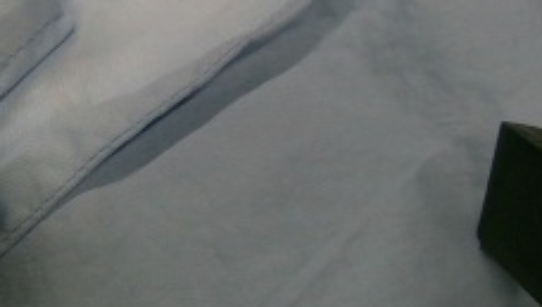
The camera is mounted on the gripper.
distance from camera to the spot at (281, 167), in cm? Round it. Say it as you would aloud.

Thirteen centimetres

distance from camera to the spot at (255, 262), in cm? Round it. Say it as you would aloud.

Eleven centimetres

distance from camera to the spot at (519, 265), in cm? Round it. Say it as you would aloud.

Ten centimetres

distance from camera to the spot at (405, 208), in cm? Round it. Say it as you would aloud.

Twelve centimetres

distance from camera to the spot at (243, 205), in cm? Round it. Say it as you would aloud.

Twelve centimetres

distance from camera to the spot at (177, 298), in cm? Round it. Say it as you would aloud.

Ten centimetres

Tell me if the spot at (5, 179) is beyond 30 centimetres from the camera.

No

